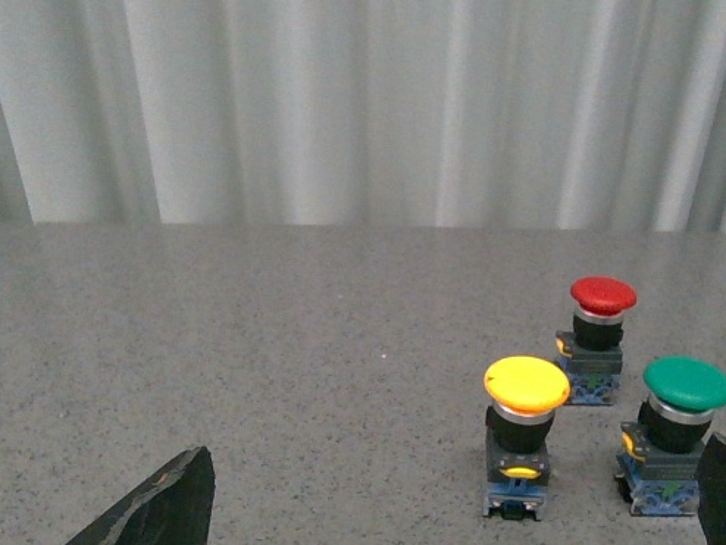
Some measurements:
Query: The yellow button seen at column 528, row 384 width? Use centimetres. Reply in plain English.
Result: Edge to edge, the yellow button seen at column 528, row 384 spans 3.8cm.
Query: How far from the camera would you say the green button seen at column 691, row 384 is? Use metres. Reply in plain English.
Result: The range from the camera to the green button seen at column 691, row 384 is 0.266m.
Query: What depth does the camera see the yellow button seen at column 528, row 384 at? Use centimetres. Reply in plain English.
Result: The depth of the yellow button seen at column 528, row 384 is 26.7cm.
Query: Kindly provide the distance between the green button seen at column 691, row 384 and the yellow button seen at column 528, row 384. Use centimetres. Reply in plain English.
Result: The yellow button seen at column 528, row 384 lies at a distance from the green button seen at column 691, row 384 of about 7.4cm.
